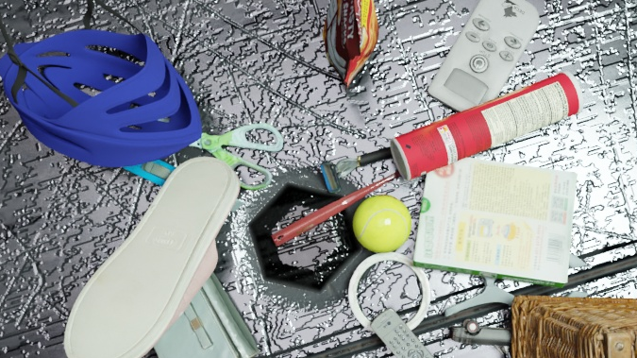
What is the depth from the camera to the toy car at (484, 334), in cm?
96.5
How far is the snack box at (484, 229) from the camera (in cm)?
96.3
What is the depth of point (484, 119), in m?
0.935
